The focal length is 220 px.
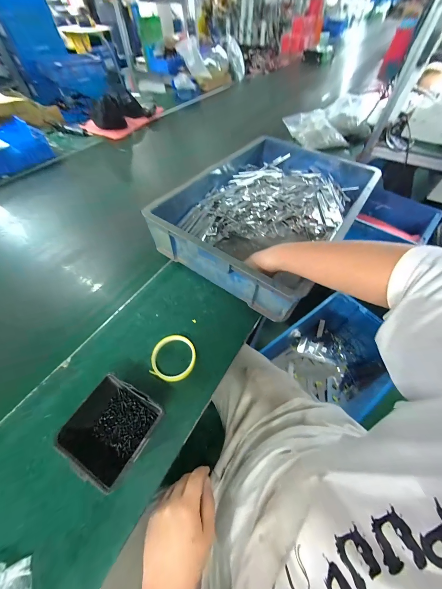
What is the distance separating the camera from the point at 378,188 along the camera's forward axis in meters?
1.26

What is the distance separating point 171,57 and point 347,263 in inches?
108.02

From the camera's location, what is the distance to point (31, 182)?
93.0 cm

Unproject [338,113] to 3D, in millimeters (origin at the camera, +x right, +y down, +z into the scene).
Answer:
(591, -912, 1114)

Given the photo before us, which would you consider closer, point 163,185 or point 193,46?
point 163,185

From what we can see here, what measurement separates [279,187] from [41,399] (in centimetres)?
80.4

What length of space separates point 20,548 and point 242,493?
0.31m

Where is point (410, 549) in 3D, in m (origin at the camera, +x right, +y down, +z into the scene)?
(0.136, 0.183, 0.159)

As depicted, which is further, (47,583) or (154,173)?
(154,173)

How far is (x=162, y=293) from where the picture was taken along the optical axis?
54.9cm

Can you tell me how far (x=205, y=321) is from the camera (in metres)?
0.51

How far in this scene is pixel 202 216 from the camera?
0.66 m

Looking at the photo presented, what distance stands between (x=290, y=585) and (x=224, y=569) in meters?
0.16

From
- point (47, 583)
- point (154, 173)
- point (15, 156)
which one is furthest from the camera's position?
point (154, 173)

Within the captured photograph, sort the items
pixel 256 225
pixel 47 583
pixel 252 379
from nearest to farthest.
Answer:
pixel 47 583 < pixel 252 379 < pixel 256 225

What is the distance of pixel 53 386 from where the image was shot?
0.42m

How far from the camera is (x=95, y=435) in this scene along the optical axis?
0.36 m

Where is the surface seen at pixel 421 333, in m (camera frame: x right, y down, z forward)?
(0.249, 0.048, 0.275)

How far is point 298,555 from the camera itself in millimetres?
219

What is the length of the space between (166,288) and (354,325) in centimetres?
104.1

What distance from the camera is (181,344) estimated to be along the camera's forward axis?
456 mm

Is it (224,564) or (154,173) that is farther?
(154,173)

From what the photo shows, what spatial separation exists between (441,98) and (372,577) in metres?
1.63
